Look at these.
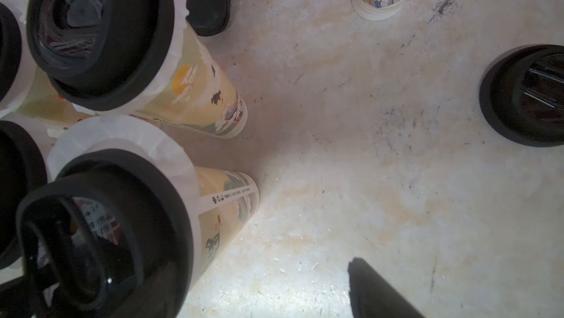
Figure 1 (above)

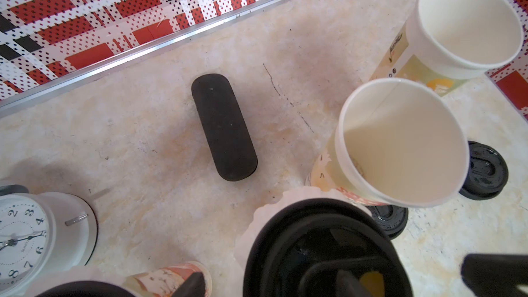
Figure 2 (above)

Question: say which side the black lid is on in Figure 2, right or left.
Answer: right

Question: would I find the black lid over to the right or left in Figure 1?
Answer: left

